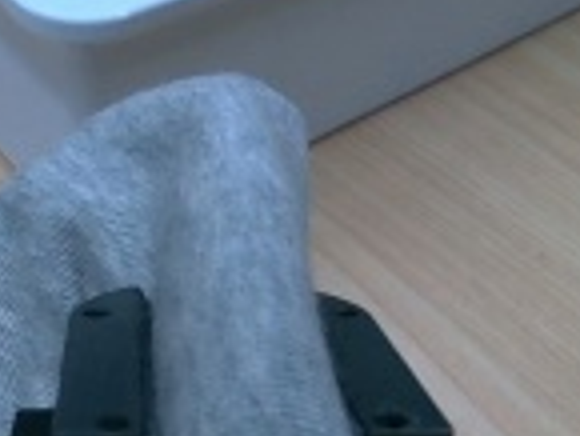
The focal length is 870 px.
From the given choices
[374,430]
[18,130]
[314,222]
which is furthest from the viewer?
[314,222]

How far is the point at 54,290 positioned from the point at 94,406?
1.82 inches

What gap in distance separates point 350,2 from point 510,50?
0.360 ft

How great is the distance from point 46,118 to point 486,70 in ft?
0.535

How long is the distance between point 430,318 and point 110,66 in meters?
0.108

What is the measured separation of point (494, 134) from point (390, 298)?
79mm

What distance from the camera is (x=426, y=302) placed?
0.239 meters

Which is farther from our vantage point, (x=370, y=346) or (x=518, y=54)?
(x=518, y=54)

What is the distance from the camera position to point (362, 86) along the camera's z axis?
0.266 m

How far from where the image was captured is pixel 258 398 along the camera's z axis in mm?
75

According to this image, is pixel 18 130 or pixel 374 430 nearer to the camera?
pixel 374 430

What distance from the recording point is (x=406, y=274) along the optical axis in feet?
0.802

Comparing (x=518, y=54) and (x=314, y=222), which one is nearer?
(x=314, y=222)

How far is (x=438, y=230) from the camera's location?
0.844ft

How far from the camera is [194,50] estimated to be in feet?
0.648

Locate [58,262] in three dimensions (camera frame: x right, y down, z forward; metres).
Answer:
(-0.032, 0.006, 0.119)

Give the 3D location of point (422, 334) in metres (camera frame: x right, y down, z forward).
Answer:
(0.033, 0.030, 0.231)

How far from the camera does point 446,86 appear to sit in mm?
303

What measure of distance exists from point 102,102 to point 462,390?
112 mm

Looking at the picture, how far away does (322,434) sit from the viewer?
0.073m

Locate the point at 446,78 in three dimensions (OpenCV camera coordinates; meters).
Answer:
(0.050, -0.045, 0.305)

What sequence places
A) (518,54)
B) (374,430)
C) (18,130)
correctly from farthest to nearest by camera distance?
(518,54)
(18,130)
(374,430)

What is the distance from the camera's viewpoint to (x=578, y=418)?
0.221 metres
